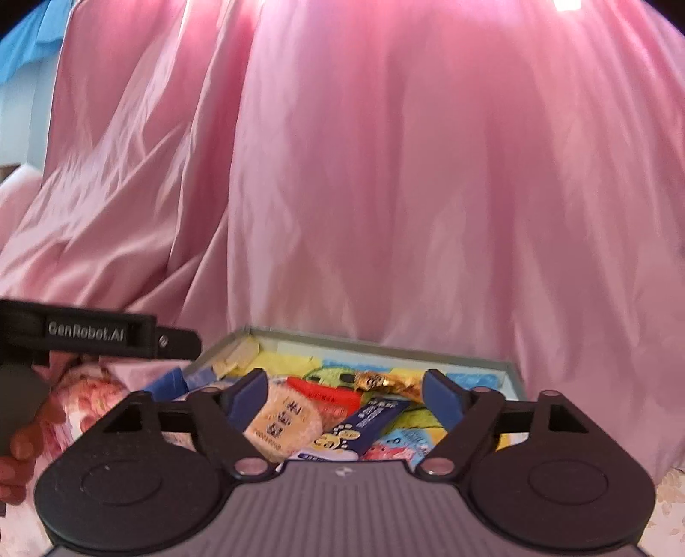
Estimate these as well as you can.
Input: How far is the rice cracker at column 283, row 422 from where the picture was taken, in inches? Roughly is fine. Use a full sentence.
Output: The range from the camera to the rice cracker at column 283, row 422 is 9 in.
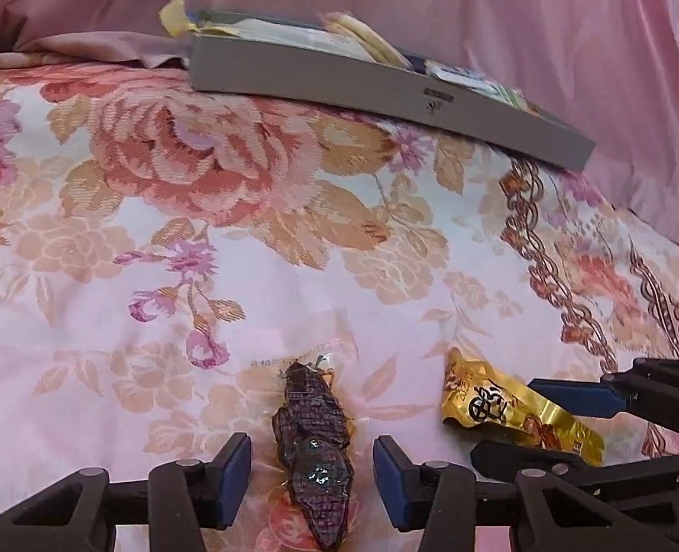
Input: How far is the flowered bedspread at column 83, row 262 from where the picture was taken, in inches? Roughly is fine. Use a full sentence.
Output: The range from the camera to the flowered bedspread at column 83, row 262 is 8 in.
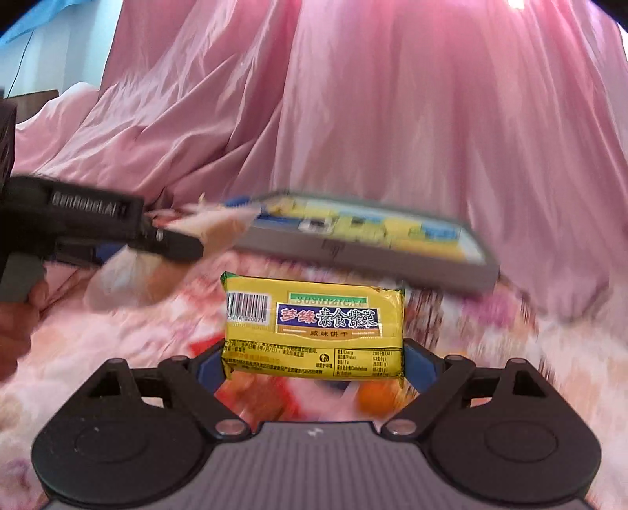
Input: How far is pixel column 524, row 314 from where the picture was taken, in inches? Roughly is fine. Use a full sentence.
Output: The range from the camera to pixel column 524, row 314 is 11 in.
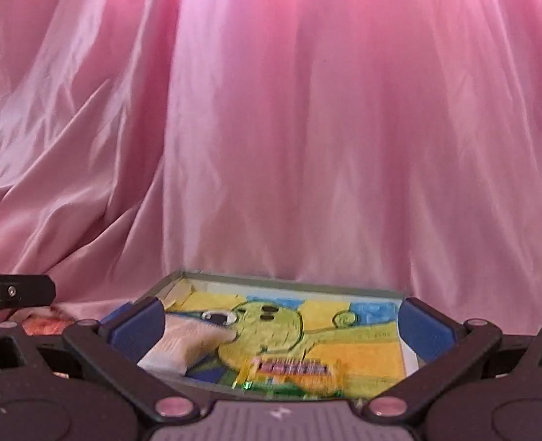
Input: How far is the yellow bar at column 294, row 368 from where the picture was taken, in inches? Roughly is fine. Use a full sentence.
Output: The range from the camera to the yellow bar at column 294, row 368 is 14 in.
